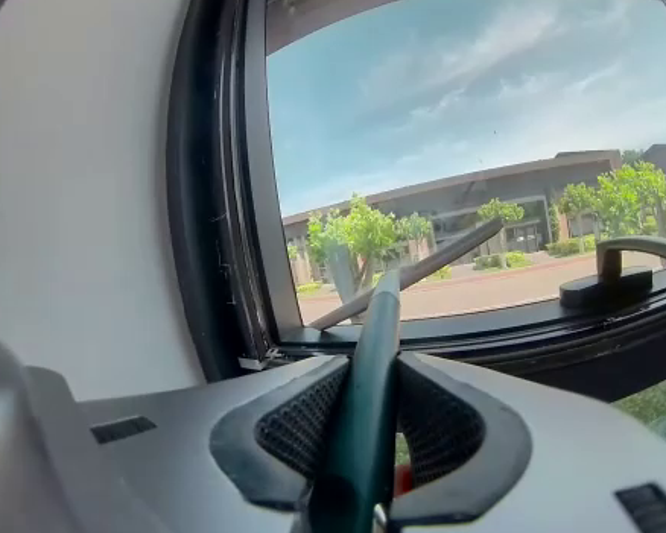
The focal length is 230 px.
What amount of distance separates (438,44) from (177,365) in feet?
1.717

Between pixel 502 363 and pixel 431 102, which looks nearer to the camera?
pixel 502 363

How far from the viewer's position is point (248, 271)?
0.268m

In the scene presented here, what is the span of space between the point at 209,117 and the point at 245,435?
331 mm

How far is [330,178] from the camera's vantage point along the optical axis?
300 millimetres

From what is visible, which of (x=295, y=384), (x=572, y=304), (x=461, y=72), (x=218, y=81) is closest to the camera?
(x=295, y=384)

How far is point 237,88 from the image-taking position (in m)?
0.254

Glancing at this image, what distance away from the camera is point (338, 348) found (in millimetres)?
254

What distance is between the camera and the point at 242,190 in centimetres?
26.7

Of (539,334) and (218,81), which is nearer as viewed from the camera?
(539,334)

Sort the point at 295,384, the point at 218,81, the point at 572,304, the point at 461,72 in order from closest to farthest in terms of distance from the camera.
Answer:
the point at 295,384, the point at 572,304, the point at 461,72, the point at 218,81

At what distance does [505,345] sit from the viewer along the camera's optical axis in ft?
0.568

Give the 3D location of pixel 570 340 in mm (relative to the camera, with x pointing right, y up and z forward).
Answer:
(210, -76, 139)

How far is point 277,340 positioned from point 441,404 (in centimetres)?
24.7

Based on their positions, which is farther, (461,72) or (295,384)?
(461,72)

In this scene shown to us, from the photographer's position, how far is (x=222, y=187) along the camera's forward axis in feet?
0.814

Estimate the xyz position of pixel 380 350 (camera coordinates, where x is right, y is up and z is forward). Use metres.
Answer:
(0.022, -0.040, 0.106)

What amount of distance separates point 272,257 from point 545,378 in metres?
0.335

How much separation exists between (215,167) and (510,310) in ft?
1.247

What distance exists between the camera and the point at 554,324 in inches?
6.38

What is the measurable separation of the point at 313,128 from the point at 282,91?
0.097 m

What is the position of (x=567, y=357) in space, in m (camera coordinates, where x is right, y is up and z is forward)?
(0.210, -0.093, 0.141)

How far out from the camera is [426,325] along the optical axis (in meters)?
0.248
